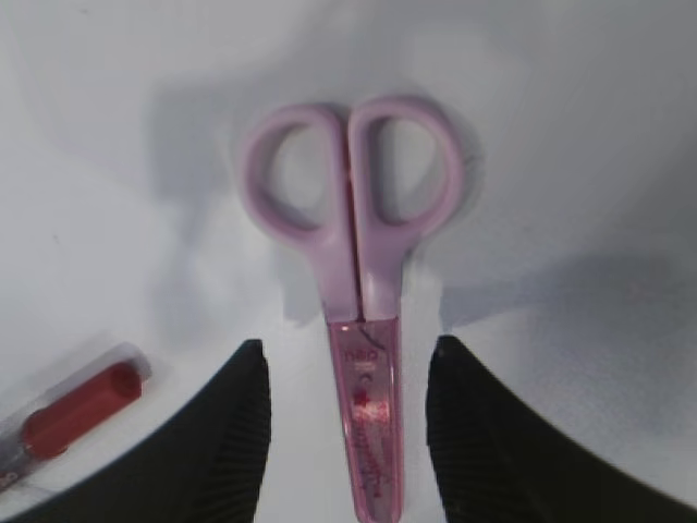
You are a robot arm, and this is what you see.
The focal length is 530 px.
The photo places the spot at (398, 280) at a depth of 133 millimetres.
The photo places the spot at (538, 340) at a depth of 137 millimetres.
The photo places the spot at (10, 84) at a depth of 127 millimetres.
